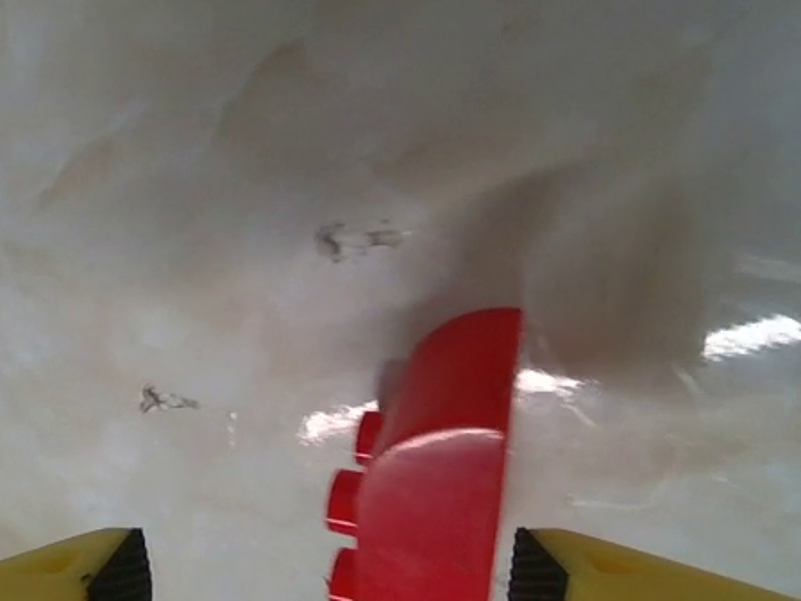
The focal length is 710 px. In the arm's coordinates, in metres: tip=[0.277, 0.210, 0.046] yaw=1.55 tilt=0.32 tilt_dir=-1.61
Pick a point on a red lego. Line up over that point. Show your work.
Red lego: pixel (426, 487)
Going straight down, the gripper lands at: (348, 524)
Gap right in the picture ≈ 0.011 m
Gap up in the picture ≈ 0.011 m
Picture right, in the arm's axes = (cos(yaw), sin(yaw)) = (cos(1.55), sin(1.55)) = (0.021, 1.000)
Picture up, in the arm's axes = (-sin(yaw), cos(yaw)) = (-1.000, 0.021)
Move = gap right * picture right + gap up * picture up = 0.011 * (0.021, 1.000) + 0.011 * (-1.000, 0.021) = (-0.011, 0.011) m
New position = tip + move = (0.277, 0.210) + (-0.011, 0.011) = (0.266, 0.221) m
Distance to move = sqrt((-0.011)^2 + 0.011^2) = 0.016 m
Lined up before the move (within 0.02 m)? 0.016 < 0.02, so yes
